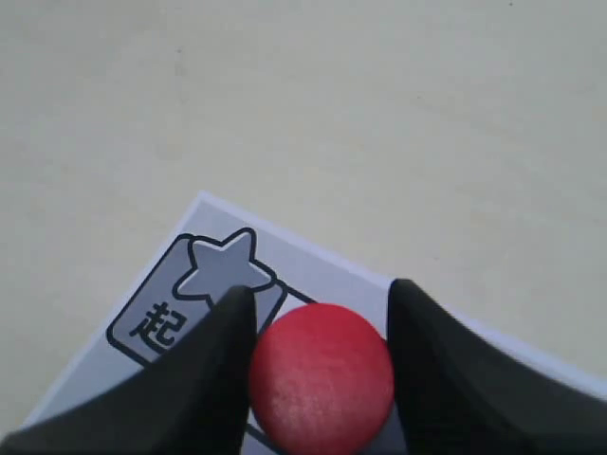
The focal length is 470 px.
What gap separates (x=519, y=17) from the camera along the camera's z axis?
0.228m

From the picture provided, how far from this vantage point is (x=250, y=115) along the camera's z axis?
0.219 metres

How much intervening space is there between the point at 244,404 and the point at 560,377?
10.7 centimetres

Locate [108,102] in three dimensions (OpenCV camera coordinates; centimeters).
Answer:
(-9.6, -5.3, 23.3)

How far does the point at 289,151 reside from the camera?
0.206 metres

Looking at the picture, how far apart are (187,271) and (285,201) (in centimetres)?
4.8

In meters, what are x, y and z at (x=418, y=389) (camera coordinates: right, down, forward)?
(0.023, 0.036, 0.093)

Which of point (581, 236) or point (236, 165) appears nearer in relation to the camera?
point (581, 236)

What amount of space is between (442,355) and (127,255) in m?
0.146

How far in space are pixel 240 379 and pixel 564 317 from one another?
0.118m

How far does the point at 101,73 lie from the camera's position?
243 mm

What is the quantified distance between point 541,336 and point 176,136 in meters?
0.169

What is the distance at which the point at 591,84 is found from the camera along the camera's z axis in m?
0.204

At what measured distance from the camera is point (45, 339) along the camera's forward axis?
0.177 meters

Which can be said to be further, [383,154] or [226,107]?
[226,107]

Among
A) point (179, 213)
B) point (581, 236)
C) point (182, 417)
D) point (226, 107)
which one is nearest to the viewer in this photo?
point (182, 417)

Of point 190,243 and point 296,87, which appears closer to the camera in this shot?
point 190,243

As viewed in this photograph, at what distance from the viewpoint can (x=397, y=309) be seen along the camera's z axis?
0.104 meters

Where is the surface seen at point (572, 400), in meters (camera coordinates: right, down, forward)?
(0.036, 0.025, 0.062)

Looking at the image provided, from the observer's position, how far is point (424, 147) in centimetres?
19.9

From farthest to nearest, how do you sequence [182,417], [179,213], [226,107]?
[226,107], [179,213], [182,417]

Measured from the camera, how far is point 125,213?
200mm

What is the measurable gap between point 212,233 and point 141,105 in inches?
3.27
